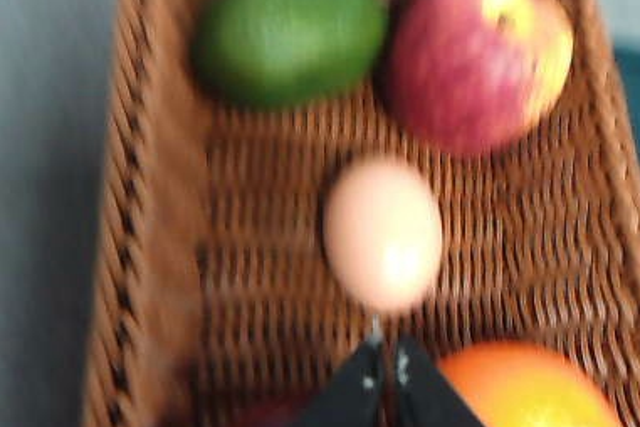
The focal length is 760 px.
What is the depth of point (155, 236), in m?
0.23
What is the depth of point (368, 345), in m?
0.12
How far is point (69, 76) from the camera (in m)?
0.30
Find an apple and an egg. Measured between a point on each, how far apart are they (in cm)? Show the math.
Apple: pixel (479, 61), depth ≈ 28.1 cm
Egg: pixel (382, 212), depth ≈ 27.3 cm
Difference in the image plane ≈ 6.6 cm
Depth difference = 28.1 − 27.3 = 0.8 cm
Total distance = √(difference in the image plane² + depth difference²) = √(6.6² + 0.8²) = 6.6 cm
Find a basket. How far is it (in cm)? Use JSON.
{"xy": [222, 315], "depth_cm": 27.4}
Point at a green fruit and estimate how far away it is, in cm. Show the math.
Position in the image: (293, 36)
Opposite edges: (192, 60), (386, 12)
Apparent size = √((386 − 192)² + (60 − 12)²) = 200 px
Actual size ≈ 7.6 cm
Depth = focal length × actual size / apparent size = 760 × 7.6 / 200 = 28.9 cm
